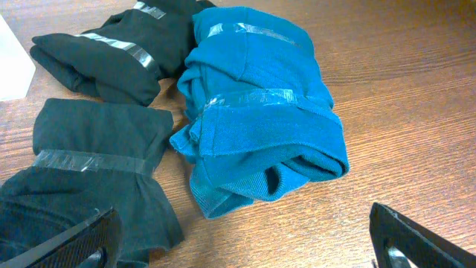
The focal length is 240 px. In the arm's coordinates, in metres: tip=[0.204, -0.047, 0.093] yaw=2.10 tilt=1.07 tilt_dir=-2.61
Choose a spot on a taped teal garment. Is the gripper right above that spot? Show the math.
Taped teal garment: at (259, 118)
Spot straight below the gripper: (234, 263)
Offset right in the image: about 0.018 m
Offset up in the image: about 0.087 m
Image right, in the arm's axes = (cos(yaw), sin(yaw)) = (cos(2.10), sin(2.10)) = (-0.505, 0.863)
Image up, in the arm's axes = (-sin(yaw), cos(yaw)) = (-0.863, -0.505)
Move = offset right * image right + offset up * image up = 0.018 * (-0.505, 0.863) + 0.087 * (-0.863, -0.505) = (-0.084, -0.028) m
Target = tip + move = (0.204, -0.047) + (-0.084, -0.028) = (0.120, -0.075) m
Distance to move = sqrt((-0.084)^2 + (-0.028)^2) = 0.089 m
Lined up (within 0.02 m)? 0.089 >= 0.02, so no
